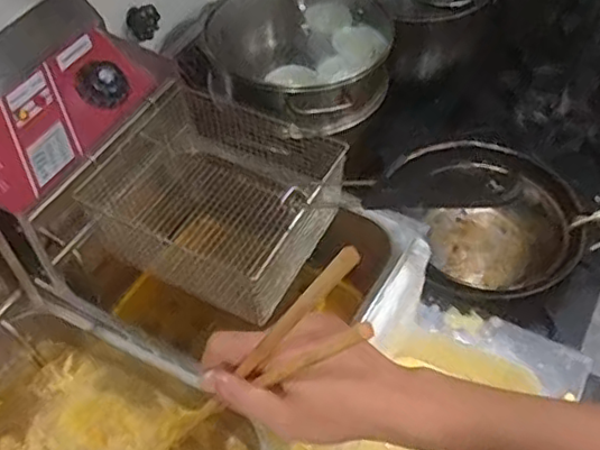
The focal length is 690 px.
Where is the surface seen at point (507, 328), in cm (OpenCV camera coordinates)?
(25.5, 12.7, 85.6)

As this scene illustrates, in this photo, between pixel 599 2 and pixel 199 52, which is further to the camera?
pixel 599 2

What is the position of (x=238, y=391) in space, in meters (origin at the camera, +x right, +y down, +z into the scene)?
(-0.041, 0.109, 0.454)

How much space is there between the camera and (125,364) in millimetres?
700

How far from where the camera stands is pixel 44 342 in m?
0.722

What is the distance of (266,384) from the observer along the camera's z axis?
0.452m

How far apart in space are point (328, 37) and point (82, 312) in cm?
53.3

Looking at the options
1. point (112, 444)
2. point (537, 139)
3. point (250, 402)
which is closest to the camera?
point (250, 402)

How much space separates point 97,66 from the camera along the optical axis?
0.748 meters

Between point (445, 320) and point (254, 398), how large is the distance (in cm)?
46.8

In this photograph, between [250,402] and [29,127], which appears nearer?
[250,402]

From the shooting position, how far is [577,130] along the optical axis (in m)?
1.185

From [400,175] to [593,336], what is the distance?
33.7cm

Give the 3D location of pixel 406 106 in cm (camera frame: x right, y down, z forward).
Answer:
(19.6, -21.9, 126.7)

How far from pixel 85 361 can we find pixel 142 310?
10.5 cm

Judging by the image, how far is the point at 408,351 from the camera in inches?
31.23

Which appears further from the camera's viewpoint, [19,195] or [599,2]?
[599,2]

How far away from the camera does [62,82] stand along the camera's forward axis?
29.14 inches

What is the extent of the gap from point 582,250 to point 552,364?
0.182 m

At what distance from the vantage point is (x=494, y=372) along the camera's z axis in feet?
2.574

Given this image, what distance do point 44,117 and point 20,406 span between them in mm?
296

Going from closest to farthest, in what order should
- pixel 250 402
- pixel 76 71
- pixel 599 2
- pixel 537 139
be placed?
pixel 250 402
pixel 76 71
pixel 537 139
pixel 599 2

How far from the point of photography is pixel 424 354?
79.2 cm
